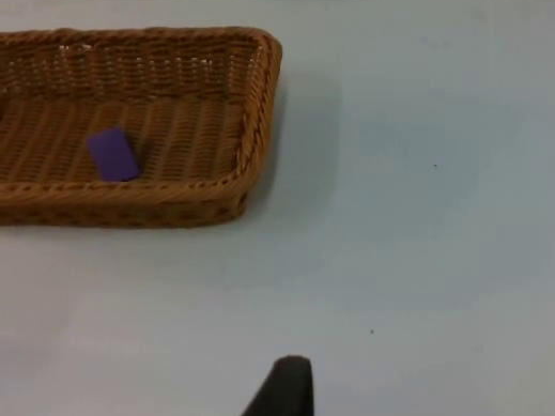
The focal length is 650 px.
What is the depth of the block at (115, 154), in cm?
51.3
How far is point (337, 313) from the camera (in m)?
0.442
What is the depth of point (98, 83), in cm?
59.4
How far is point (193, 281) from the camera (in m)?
0.464
